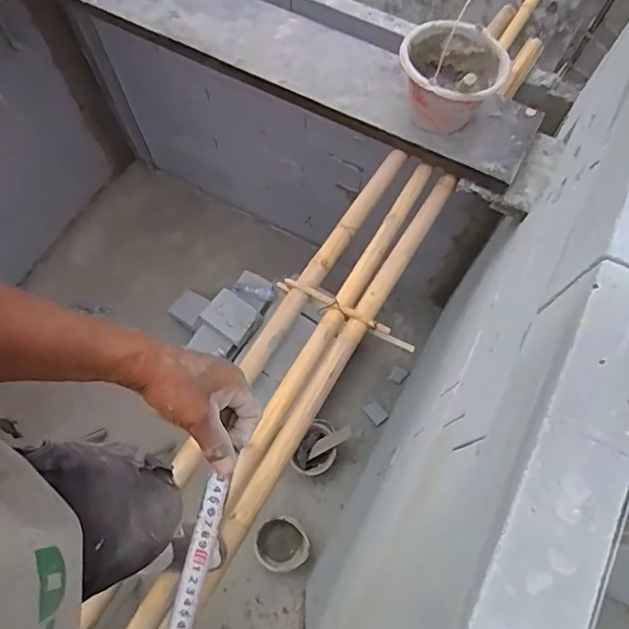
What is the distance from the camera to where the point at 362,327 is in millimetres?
1389

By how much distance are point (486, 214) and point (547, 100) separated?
2.872ft

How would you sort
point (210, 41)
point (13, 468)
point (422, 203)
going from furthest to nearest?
point (210, 41)
point (422, 203)
point (13, 468)

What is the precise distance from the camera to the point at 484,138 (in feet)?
5.000

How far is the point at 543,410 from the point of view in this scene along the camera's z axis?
0.543m

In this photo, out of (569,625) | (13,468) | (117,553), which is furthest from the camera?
(117,553)

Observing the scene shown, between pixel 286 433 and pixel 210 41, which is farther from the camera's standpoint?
pixel 210 41

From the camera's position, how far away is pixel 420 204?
5.083 feet

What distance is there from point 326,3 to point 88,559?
6.630 ft

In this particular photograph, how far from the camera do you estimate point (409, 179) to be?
162.0 cm

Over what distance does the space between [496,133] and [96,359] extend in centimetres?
150.1

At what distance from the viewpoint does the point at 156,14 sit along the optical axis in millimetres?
1769

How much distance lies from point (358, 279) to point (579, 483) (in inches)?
39.06

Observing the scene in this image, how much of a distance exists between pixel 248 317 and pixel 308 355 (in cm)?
137.3

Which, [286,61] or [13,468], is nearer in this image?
[13,468]

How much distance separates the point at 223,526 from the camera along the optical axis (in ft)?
3.860

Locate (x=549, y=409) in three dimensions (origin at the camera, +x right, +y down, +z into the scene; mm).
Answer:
(253, 103, 536)

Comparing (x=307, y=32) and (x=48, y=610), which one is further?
(x=307, y=32)

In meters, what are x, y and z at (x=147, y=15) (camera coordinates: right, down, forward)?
(-0.589, -1.055, 1.750)

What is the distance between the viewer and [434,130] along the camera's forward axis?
5.061 feet

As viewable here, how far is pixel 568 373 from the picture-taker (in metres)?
0.552

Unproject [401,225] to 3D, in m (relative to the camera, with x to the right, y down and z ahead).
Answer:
(0.269, -0.276, 1.531)

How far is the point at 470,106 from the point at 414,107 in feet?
0.534
